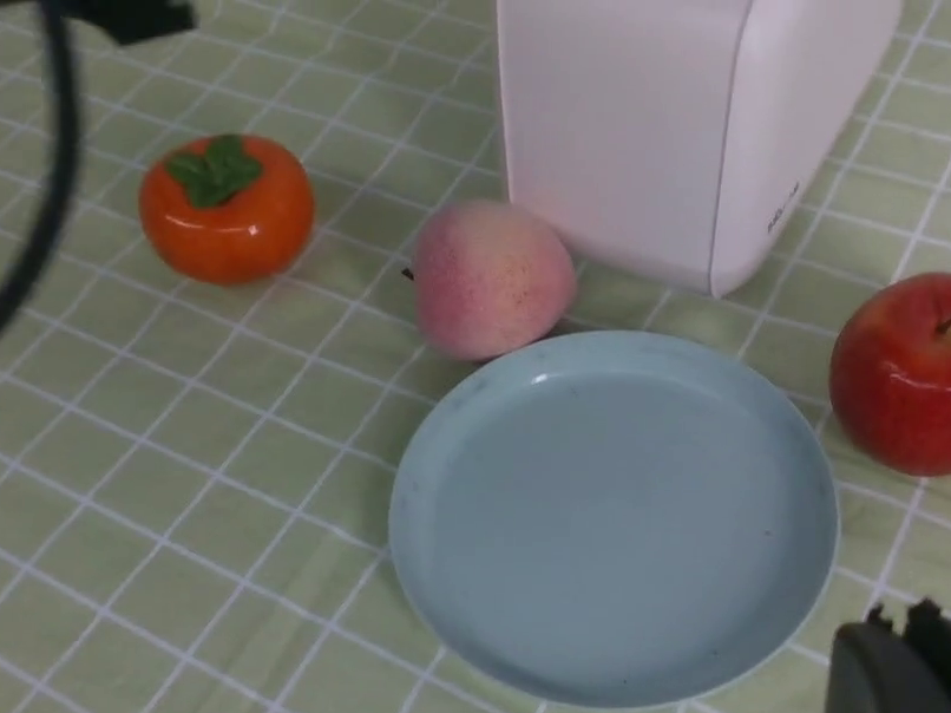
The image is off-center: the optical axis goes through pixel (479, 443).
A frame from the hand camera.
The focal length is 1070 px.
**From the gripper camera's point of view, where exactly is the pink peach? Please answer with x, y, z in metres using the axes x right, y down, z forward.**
(0.007, -0.073, 0.474)

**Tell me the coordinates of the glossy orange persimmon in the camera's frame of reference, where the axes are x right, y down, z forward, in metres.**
(-0.127, -0.125, 0.544)

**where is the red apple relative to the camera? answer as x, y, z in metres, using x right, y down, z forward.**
(0.174, -0.031, 0.408)

